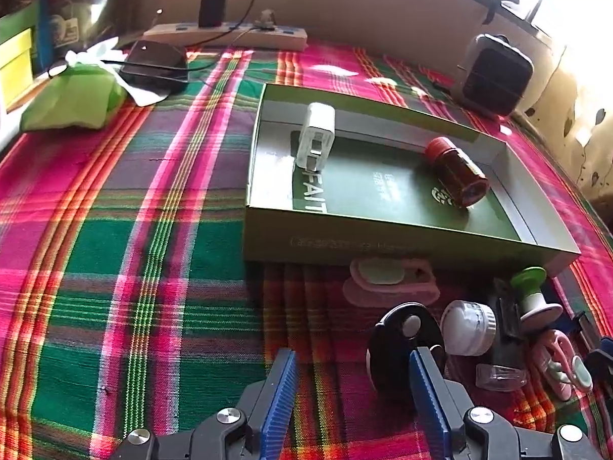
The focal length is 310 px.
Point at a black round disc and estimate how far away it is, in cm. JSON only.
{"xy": [403, 346], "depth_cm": 12.2}
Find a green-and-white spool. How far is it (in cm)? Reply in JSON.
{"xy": [534, 298], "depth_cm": 16.6}
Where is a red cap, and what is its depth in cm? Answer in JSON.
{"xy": [438, 148], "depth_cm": 23.2}
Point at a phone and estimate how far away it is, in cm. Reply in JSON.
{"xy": [153, 63], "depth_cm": 21.2}
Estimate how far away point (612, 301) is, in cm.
24.8
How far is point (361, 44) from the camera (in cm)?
49.0
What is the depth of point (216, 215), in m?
0.161
